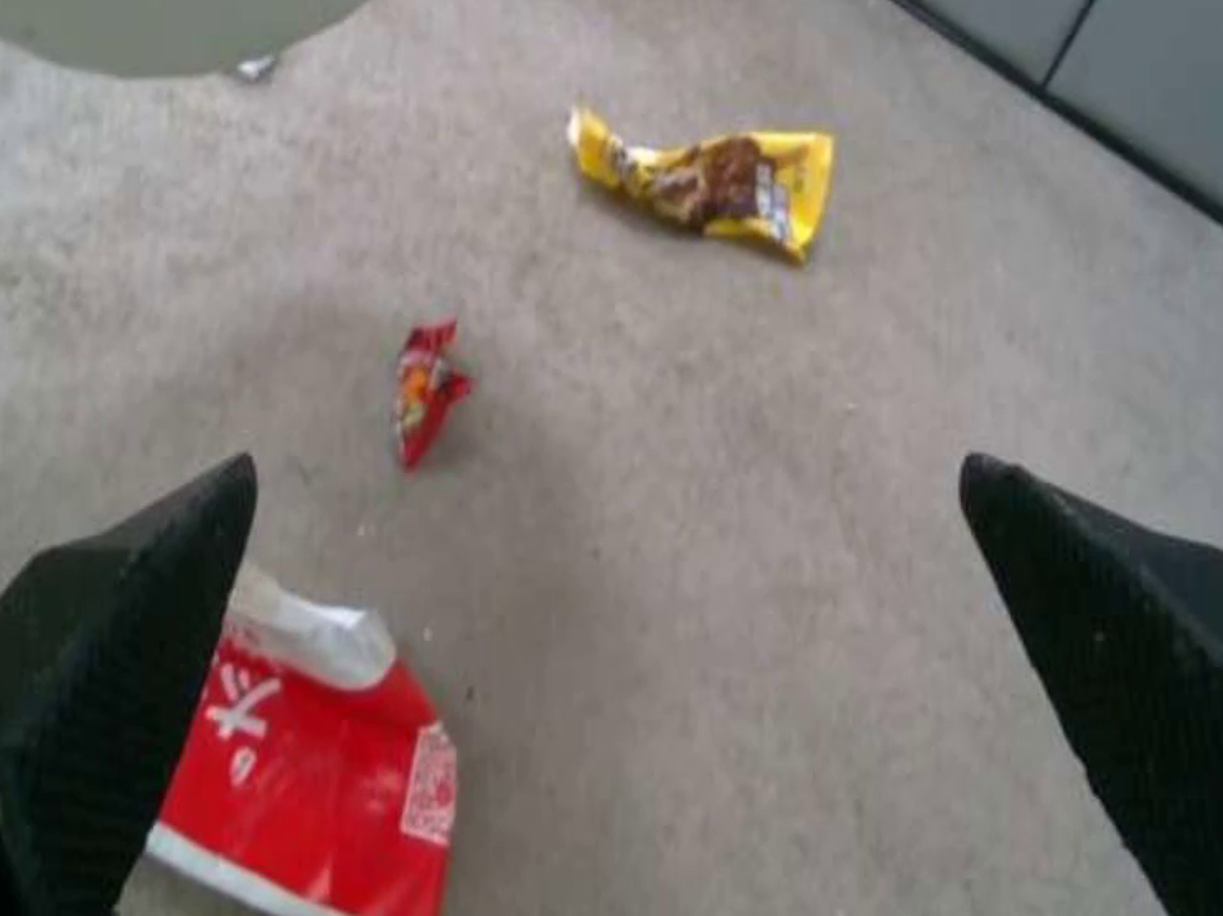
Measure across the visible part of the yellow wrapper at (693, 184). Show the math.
Real size: about 18.7 cm
Endpoints: (582, 172), (824, 198)
Size in the image = sqrt((824 - 582)^2 + (198 - 172)^2) = 243 px
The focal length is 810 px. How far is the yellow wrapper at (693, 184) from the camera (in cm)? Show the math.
Depth = focal length * real size / size in the image = 810 * 18.7 / 243 = 62.3 cm
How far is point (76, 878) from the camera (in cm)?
7.7
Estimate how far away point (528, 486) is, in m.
0.429
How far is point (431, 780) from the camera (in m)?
0.298
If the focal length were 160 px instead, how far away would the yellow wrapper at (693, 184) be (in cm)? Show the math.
Depth = focal length * real size / size in the image = 160 * 18.7 / 243 = 12.3 cm
